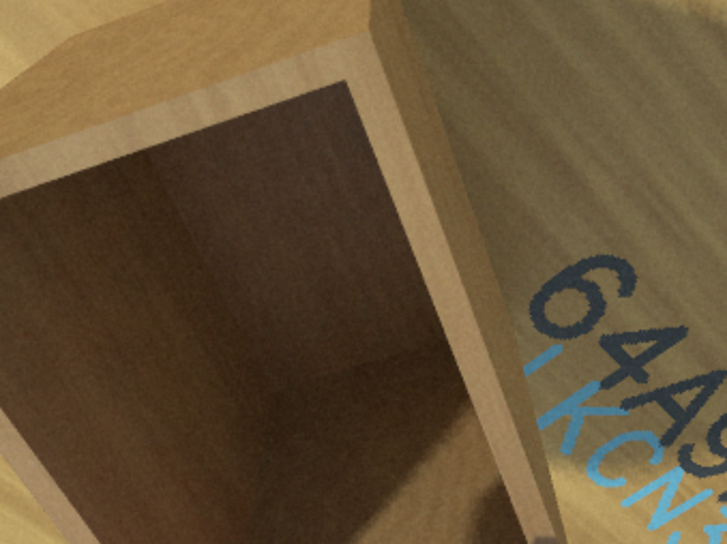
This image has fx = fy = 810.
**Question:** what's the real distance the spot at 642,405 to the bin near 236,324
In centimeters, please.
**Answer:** 10.5 cm or so.

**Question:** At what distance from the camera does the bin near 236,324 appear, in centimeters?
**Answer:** That's 19.3 cm.

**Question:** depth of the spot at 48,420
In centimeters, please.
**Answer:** I'd say 11.6 cm.

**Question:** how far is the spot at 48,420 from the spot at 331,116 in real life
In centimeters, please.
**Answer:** They're about 8.2 cm apart.

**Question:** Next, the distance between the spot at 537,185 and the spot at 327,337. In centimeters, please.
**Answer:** Roughly 6.1 cm in a straight line.

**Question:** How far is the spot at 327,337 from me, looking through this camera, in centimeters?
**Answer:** Approximately 19.5 cm.

